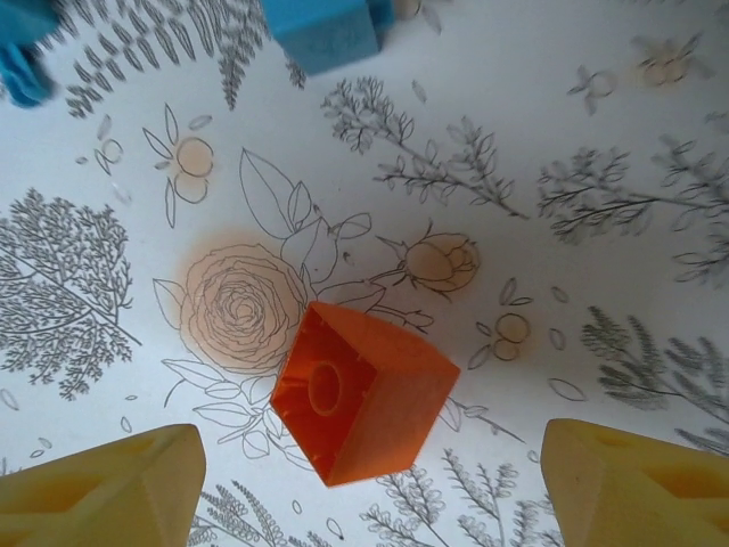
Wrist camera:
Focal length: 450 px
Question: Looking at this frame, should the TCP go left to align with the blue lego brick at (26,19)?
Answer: yes

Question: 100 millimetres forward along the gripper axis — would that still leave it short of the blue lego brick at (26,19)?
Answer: no

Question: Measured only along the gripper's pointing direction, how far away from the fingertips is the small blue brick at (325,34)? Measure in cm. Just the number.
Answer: 3.4

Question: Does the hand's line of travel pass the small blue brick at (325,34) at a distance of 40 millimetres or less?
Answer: no

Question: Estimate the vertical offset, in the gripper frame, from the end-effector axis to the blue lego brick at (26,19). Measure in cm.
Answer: up by 8.3

